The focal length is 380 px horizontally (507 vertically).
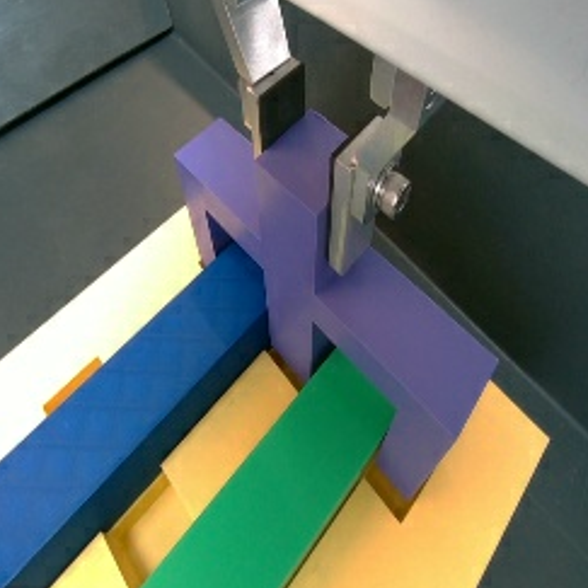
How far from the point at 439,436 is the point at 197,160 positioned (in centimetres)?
14.4

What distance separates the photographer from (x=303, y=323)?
17.3 cm

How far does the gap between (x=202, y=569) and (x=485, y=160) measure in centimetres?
23.0

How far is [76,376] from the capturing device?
20.4 cm

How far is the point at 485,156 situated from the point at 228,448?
0.201 meters

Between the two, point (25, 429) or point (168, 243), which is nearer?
point (25, 429)

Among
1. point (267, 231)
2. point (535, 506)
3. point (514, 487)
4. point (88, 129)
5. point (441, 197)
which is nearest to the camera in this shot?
point (267, 231)

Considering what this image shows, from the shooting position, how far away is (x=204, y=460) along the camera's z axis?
0.187 metres

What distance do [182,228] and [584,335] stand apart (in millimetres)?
257

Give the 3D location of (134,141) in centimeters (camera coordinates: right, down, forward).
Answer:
(-15.3, -11.0, 35.9)

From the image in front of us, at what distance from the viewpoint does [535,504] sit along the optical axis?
0.232 meters

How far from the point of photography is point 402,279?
0.156 m

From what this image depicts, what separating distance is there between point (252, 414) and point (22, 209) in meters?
0.269

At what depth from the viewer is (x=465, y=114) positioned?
0.234m

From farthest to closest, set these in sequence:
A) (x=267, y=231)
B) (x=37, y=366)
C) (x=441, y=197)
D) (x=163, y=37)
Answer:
(x=163, y=37), (x=441, y=197), (x=37, y=366), (x=267, y=231)

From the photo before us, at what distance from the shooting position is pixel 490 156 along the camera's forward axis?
0.233 meters

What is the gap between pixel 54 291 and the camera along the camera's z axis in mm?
289

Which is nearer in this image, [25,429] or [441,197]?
[25,429]

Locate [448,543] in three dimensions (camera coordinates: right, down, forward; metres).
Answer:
(0.071, 0.086, 0.173)

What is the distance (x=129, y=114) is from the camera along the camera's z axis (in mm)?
375

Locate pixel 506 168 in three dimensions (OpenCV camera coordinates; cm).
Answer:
(12.9, -5.7, 22.9)

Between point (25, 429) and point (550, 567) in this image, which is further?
point (550, 567)

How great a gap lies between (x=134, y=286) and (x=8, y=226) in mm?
174
